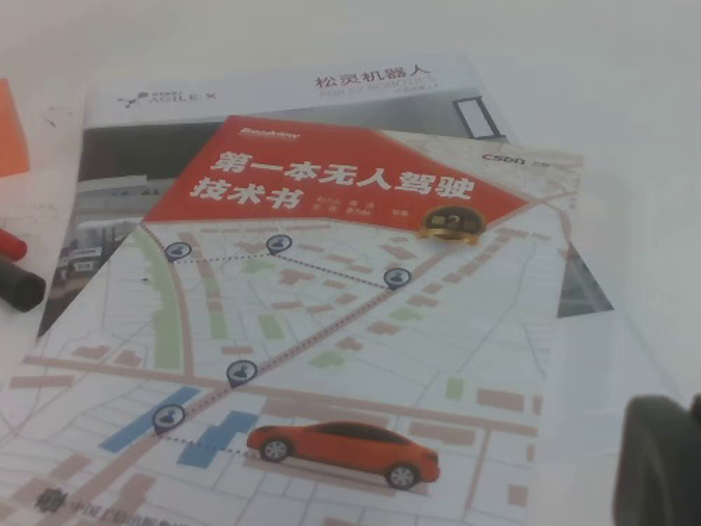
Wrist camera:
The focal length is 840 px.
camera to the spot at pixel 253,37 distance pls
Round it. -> 54 cm
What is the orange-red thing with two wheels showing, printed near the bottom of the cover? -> A picture of a car
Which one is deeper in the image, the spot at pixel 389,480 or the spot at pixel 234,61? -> the spot at pixel 234,61
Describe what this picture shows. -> A book with a red and map-patterned cover lies on top of a grey and white printed booklet on a white surface, with a few red, black and orange objects at the edges.
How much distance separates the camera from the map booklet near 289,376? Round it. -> 28 cm
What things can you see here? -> A book, a printed booklet under it, red and black rounded objects, an orange object and a dark object at the lower right edge, all on or around a white surface.
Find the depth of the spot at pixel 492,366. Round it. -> 28 cm
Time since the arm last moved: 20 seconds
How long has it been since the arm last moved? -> It has been 20 seconds since the arm last moved.
